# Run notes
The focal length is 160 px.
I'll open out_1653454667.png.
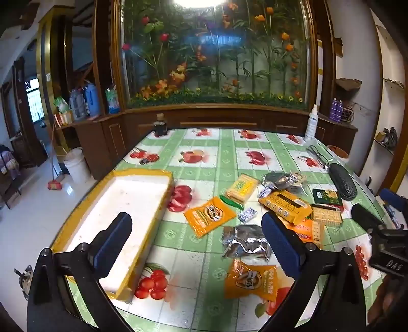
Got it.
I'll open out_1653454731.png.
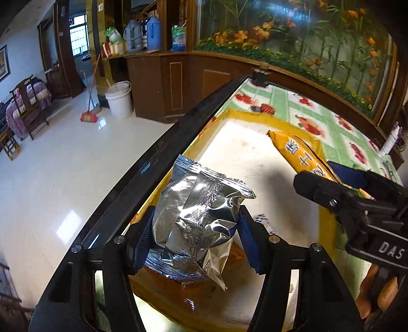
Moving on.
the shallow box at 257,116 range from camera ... 25.1 centimeters
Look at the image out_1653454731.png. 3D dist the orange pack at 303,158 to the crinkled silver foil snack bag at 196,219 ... 8.9 centimeters
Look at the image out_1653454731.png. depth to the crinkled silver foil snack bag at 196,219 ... 9.7 centimeters
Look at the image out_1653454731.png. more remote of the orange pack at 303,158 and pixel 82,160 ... pixel 82,160
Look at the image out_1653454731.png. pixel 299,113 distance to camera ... 36.5 centimeters
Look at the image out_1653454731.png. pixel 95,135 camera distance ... 146.3 centimeters
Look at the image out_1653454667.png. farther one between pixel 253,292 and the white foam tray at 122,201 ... the white foam tray at 122,201
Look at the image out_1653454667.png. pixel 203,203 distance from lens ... 33.3 centimeters
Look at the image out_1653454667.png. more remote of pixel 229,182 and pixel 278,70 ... pixel 278,70
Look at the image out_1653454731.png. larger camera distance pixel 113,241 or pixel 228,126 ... pixel 228,126
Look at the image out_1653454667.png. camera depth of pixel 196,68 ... 113.3 centimeters
